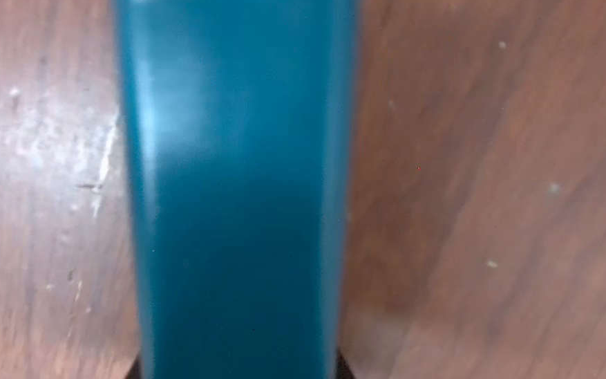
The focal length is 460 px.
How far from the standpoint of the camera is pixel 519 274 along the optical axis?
10.6cm

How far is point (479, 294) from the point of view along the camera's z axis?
107mm

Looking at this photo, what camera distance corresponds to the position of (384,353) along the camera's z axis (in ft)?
0.365

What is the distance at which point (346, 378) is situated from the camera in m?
0.087

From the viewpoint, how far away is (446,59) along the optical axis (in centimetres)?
8.5

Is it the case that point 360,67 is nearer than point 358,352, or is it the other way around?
point 360,67

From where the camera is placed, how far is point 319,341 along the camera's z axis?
0.071 metres

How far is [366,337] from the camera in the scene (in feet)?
0.357

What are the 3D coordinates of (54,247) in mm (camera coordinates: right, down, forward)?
(-51, 11, 93)

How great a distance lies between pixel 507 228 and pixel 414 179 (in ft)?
0.072

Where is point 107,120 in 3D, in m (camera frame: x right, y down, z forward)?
(-0.037, -0.012, 0.083)

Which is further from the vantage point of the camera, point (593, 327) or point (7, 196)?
point (593, 327)

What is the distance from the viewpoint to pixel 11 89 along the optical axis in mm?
78

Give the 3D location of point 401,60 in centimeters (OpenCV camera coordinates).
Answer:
(1.7, -2.2, 8.4)

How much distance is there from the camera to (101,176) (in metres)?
0.087

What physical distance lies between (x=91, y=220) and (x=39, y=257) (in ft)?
0.046

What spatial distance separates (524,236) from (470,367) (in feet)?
0.102

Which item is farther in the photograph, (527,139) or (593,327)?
(593,327)

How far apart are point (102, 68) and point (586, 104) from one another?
0.090 m

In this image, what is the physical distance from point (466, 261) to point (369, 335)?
25mm
